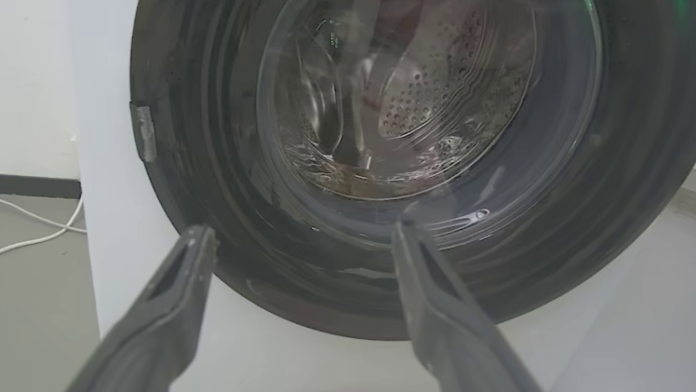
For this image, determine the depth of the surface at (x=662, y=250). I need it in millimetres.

1281 millimetres

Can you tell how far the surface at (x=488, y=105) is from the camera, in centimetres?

48.3 centimetres

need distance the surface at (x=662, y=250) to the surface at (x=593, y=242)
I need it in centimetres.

100.4 centimetres

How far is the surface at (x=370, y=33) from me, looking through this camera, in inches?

16.7 inches

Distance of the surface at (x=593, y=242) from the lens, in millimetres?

484 millimetres

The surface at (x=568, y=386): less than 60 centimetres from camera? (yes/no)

No

